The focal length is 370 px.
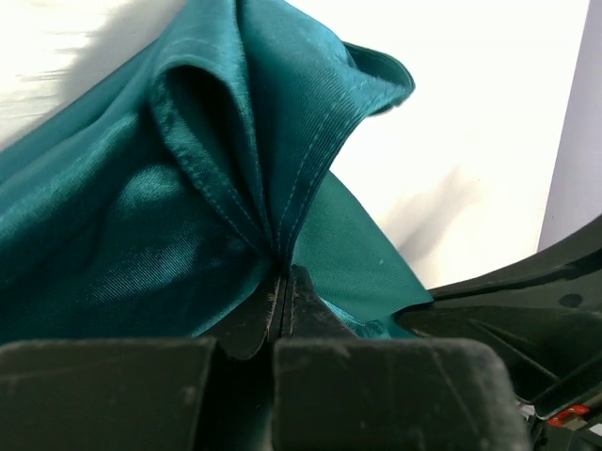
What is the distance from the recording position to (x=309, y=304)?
98mm

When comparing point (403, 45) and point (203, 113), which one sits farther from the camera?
point (403, 45)

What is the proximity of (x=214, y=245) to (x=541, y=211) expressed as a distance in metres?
0.558

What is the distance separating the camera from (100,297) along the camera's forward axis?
11.0 centimetres

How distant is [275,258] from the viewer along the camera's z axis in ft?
0.446

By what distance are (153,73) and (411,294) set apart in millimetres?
153

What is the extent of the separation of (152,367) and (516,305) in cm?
17.7

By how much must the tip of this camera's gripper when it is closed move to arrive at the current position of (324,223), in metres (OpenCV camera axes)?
(0.015, -0.020, 0.013)

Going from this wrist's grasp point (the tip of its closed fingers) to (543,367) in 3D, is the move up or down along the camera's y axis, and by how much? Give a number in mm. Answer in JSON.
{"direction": "down", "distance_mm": 49}

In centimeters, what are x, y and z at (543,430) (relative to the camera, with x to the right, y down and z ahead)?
(25.7, 21.5, 39.0)

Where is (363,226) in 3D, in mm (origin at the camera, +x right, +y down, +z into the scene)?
(29, -2, 176)

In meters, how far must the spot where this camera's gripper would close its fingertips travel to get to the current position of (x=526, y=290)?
0.115

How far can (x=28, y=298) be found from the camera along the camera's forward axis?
97 mm

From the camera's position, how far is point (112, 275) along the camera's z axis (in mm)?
111

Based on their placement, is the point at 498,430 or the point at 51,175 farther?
the point at 51,175

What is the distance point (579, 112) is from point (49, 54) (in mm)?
629

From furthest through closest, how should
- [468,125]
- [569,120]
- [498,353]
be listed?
[569,120], [468,125], [498,353]

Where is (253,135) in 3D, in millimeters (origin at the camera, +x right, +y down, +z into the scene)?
(-16, -30, 116)

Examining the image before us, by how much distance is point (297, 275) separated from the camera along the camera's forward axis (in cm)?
12.5

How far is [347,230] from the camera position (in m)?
0.169

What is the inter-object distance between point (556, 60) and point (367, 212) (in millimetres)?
352

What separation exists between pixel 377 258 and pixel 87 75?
13.7 cm

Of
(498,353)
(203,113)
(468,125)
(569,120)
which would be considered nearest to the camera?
(203,113)

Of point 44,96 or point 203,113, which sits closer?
point 44,96

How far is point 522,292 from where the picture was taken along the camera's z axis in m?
0.174

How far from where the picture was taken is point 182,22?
0.104 m

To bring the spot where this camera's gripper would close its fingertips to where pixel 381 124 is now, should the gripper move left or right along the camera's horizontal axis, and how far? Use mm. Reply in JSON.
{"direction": "right", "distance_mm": 47}
